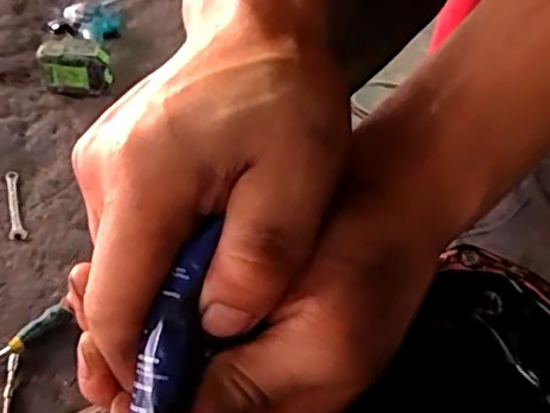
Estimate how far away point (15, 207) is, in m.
1.12
